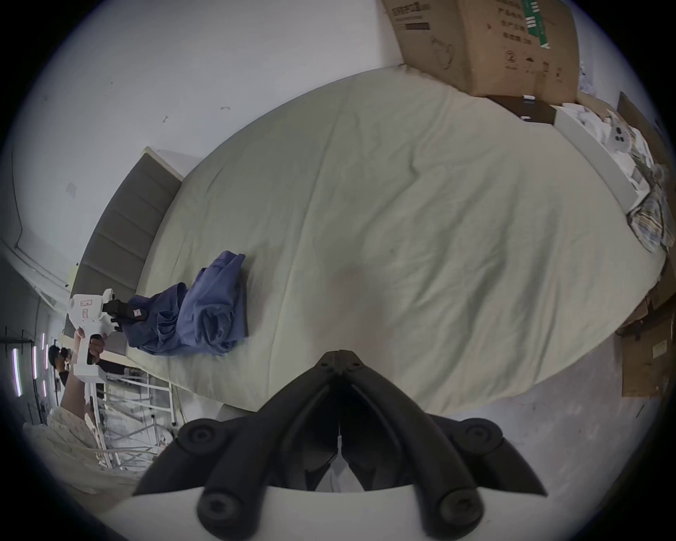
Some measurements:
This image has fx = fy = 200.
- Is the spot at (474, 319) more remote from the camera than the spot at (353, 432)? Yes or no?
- yes
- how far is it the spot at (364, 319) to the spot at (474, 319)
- 12 cm
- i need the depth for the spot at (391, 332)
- 20 cm
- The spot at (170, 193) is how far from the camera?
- 90 cm
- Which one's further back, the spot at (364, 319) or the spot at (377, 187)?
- the spot at (377, 187)
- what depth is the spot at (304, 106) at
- 59 cm
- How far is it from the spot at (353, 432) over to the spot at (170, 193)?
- 145 cm
